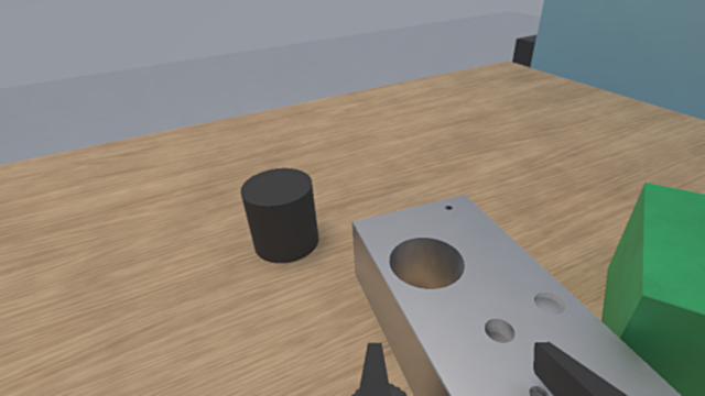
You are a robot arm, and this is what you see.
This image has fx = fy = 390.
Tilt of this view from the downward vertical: 56°
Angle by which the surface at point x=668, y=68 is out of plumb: 0°
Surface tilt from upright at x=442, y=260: 0°
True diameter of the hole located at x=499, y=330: 13 mm
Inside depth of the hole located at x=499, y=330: 10 mm
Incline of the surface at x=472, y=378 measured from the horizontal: 0°
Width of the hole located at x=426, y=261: 41 mm
